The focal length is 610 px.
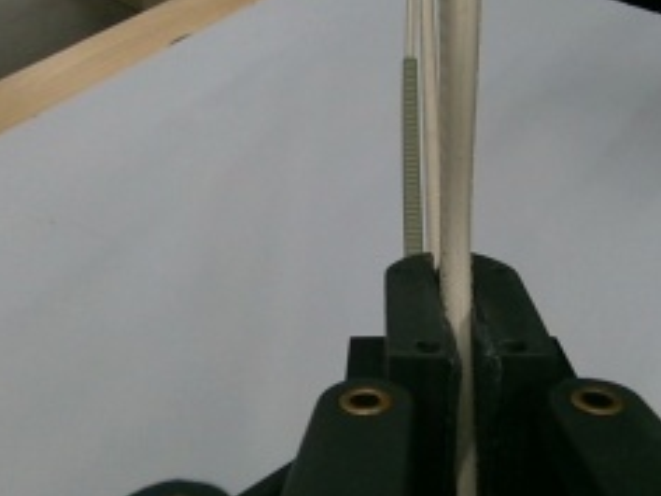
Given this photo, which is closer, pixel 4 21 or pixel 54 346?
pixel 54 346

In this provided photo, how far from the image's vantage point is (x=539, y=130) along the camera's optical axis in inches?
15.22

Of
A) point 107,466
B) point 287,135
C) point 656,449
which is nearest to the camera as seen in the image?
point 656,449

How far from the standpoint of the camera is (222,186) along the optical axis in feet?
1.20

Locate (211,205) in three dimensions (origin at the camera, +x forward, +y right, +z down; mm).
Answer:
(356, -67, -24)

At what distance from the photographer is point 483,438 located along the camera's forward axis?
0.08m

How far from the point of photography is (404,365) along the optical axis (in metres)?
0.08

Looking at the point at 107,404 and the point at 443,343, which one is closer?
the point at 443,343

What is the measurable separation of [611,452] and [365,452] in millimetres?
26

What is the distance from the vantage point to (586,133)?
383mm

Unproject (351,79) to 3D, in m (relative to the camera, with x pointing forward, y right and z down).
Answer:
(0.435, 0.016, -0.119)

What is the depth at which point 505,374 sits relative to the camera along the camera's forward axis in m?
0.08

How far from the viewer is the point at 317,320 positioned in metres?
0.30

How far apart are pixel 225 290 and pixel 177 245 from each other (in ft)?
0.14

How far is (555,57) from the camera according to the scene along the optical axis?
0.44m

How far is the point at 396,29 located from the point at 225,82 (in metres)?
0.14

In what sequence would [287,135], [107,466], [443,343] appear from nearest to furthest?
[443,343]
[107,466]
[287,135]

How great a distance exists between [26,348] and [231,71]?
24.3cm

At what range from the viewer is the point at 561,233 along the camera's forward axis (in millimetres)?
325

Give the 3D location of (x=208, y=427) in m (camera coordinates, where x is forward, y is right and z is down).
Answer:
(0.263, -0.052, 0.077)

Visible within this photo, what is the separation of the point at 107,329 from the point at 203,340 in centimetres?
4.8

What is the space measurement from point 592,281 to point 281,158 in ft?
0.65

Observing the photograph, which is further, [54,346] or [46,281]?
[46,281]
